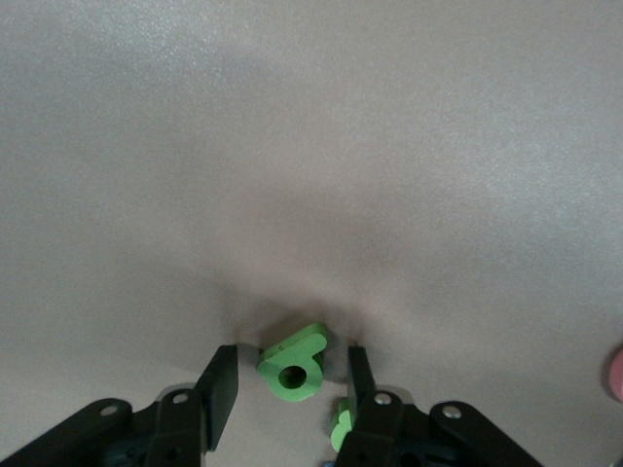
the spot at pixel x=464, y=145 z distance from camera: 13.4 centimetres
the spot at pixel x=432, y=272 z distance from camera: 14.7 centimetres
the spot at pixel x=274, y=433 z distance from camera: 16.9 centimetres
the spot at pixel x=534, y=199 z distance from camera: 13.8 centimetres
